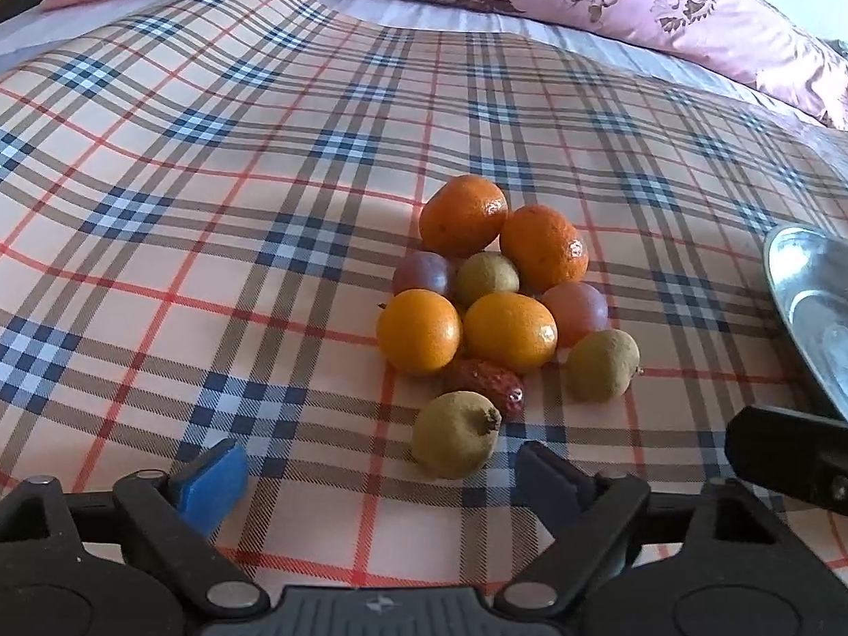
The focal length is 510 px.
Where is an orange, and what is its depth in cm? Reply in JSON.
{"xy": [418, 331], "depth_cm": 18.3}
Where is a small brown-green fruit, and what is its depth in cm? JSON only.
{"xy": [456, 436], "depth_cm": 15.6}
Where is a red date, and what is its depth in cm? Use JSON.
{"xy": [492, 386], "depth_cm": 17.8}
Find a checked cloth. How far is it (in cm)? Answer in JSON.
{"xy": [140, 235], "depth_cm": 23.1}
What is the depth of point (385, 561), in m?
0.142
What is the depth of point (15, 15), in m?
1.119
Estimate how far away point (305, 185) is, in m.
0.273
